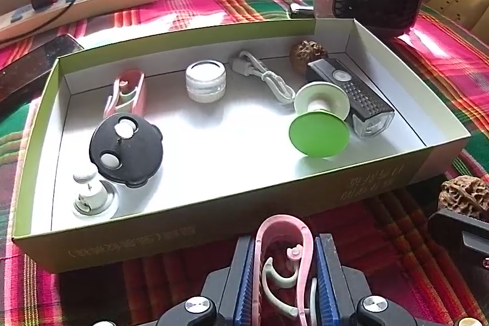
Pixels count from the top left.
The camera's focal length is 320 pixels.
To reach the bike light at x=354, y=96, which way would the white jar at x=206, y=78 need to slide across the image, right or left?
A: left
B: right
B
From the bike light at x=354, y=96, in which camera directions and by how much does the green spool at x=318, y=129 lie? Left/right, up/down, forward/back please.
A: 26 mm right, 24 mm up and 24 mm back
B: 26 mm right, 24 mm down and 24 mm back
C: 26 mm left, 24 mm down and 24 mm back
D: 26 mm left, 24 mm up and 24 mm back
C
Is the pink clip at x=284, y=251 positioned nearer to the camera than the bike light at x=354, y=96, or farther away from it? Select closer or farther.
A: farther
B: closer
B
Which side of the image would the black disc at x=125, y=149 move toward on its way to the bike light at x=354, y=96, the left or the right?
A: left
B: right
B
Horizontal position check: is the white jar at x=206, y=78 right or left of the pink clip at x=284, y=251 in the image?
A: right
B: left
B
